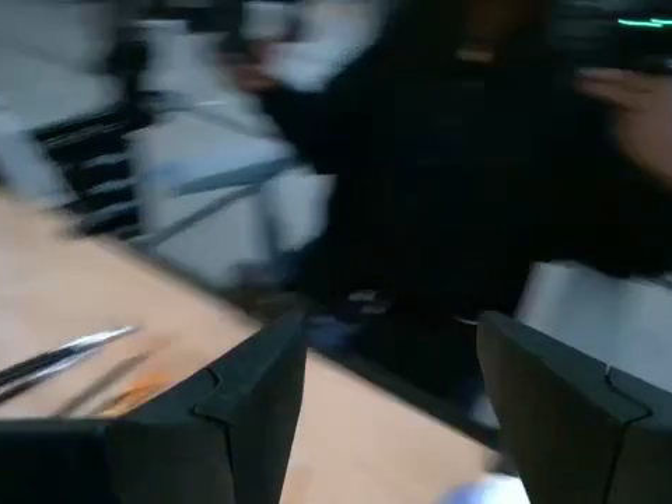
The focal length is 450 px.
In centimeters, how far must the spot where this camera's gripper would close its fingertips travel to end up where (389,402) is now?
29.5

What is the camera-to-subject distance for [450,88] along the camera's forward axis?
559 millimetres

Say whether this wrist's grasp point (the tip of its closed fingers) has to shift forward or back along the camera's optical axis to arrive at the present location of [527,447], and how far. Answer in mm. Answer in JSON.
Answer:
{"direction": "back", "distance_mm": 28}

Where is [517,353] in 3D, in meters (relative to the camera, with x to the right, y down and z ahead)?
(0.034, 0.019, 0.083)

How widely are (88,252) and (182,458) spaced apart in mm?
520

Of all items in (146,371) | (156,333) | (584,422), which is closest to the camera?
(584,422)

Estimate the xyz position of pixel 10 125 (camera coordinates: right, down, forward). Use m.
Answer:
(-0.391, -0.152, 0.556)

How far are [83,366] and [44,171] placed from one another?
0.303 meters

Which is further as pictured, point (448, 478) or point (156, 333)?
point (156, 333)

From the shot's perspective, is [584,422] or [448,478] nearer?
[584,422]

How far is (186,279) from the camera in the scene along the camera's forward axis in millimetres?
481

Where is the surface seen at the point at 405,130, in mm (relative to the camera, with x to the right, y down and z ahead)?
(93, -162, 603)

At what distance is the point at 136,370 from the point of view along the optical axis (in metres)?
0.386

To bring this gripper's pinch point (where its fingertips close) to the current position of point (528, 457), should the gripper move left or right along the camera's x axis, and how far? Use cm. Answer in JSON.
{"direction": "right", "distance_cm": 2.1}

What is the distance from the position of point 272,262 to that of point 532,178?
0.577 metres

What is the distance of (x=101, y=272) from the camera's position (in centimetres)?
47.7

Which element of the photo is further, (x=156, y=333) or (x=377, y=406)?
(x=156, y=333)

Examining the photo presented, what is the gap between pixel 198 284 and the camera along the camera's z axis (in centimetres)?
47.7

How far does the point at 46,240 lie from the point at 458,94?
0.508 m

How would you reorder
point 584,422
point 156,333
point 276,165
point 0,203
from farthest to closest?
point 276,165 > point 0,203 > point 156,333 > point 584,422

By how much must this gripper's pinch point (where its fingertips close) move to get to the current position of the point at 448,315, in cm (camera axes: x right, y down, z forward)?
(16.8, 8.3, 61.4)

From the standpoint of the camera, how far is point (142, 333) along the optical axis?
1.368ft

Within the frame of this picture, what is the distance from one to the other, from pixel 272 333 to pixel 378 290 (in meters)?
0.671

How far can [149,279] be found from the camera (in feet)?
1.561

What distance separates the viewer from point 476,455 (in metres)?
0.349

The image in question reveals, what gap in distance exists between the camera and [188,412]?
0.204 ft

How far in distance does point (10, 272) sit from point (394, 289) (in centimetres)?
50.5
